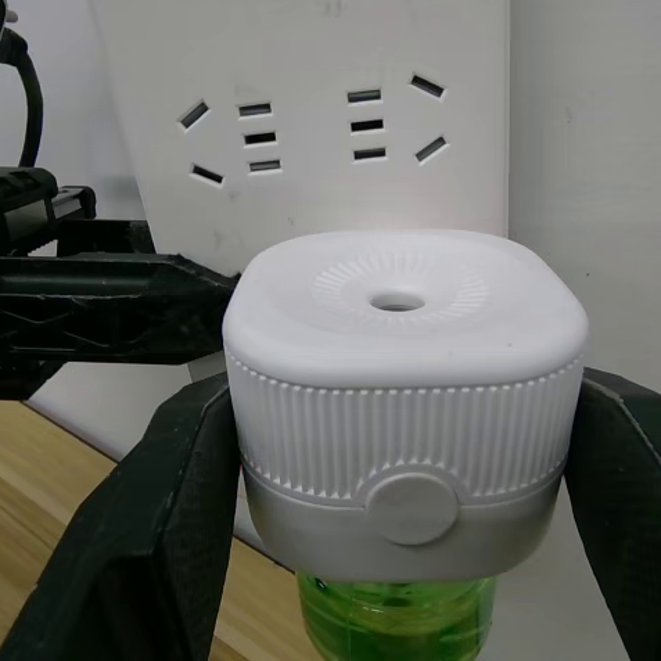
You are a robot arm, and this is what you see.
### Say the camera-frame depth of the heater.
The depth at the heater is 2.7 in.

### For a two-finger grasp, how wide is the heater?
The heater has a width of 2.0 in.

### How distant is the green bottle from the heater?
A straight line from the heater to the green bottle would be 1.9 in long.

